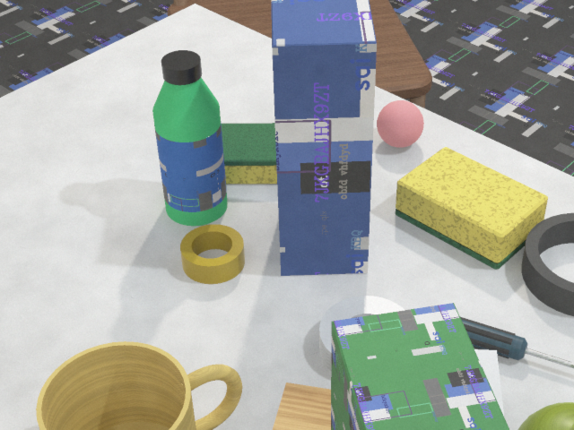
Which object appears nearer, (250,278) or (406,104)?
(250,278)

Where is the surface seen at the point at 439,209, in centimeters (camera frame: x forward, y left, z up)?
(77.2, -12.2, 0.5)

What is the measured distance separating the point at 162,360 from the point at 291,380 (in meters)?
0.12

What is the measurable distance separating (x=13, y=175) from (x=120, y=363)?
319 millimetres

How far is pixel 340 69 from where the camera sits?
2.108 ft

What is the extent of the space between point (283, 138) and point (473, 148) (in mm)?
271

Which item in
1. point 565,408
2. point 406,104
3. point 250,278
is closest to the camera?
point 565,408

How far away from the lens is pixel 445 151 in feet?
2.70

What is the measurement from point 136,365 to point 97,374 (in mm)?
25

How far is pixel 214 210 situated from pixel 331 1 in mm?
218

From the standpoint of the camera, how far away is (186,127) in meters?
0.75

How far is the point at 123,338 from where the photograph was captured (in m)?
0.72

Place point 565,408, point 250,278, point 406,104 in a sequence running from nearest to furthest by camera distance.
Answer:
point 565,408 → point 250,278 → point 406,104

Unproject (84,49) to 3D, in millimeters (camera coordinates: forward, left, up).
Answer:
(2726, 563, 461)

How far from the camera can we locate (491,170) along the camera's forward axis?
800mm

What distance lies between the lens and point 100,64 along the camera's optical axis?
3.331ft

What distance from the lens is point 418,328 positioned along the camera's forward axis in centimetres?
44.8

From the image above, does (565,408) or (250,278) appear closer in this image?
(565,408)

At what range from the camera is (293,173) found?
697 millimetres

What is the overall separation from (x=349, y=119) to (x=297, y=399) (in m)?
0.20

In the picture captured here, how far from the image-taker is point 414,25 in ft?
9.16

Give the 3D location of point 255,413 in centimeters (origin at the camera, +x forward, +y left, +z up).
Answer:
(65.9, 2.2, -13.4)
